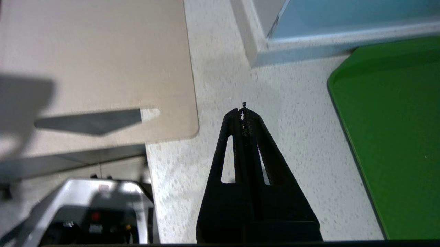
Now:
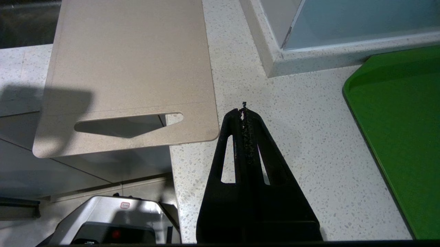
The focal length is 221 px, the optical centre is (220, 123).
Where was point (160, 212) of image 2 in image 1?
[140, 193]
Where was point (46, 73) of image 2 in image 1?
out of view
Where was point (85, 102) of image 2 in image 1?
[46, 94]
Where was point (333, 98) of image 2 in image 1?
[317, 92]
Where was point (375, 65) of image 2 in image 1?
[361, 58]
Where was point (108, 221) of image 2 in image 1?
[87, 203]
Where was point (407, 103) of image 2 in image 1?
[388, 98]
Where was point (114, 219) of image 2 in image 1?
[93, 201]
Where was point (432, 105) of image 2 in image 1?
[410, 100]
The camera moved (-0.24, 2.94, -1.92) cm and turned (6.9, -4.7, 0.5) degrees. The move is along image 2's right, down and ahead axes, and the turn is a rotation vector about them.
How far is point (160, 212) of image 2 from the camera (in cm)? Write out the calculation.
In image 1: (140, 193)
Lens distortion: small
With the camera's turn undone = (140, 193) rotated by (-6.9, 4.7, -0.5) degrees = (158, 222)
Disparity in y = 222 − 212 = 10 px
Pixels from centre = 222 − 123 = 99 px
Depth = (focal length × move down − pixels from centre × move ahead) / disparity = (221 × 2.94 − 99 × (-1.92)) / 10 = (649.74 − (-190.08)) / 10 = 839.82 / 10 = 84.0 cm
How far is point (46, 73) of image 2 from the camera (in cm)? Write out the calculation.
In image 1: out of view, so can't triangulate
Depth by eye ≈ 32.0 cm
